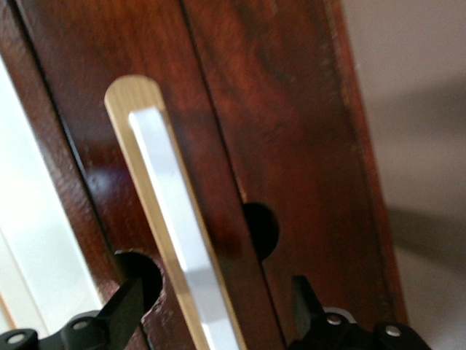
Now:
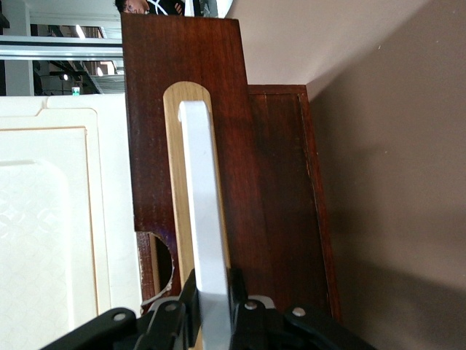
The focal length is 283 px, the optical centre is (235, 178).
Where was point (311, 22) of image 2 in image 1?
out of view
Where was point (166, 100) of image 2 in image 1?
moved
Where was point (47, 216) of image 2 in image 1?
out of view
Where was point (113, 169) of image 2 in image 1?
[5, 160]
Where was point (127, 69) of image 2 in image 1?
moved
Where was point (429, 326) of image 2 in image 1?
out of view
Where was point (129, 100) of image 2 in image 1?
moved
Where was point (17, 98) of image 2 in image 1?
out of view
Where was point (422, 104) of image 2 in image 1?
out of view
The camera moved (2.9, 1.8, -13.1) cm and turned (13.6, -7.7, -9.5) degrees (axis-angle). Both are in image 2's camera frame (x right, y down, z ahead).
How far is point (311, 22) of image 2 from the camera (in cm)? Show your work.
Match in image 1: out of view, so can't triangulate
Depth by eye ≈ 30.7 cm
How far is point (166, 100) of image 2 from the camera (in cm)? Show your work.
Match in image 1: it moved, so can't triangulate
Depth by eye ≈ 17.4 cm
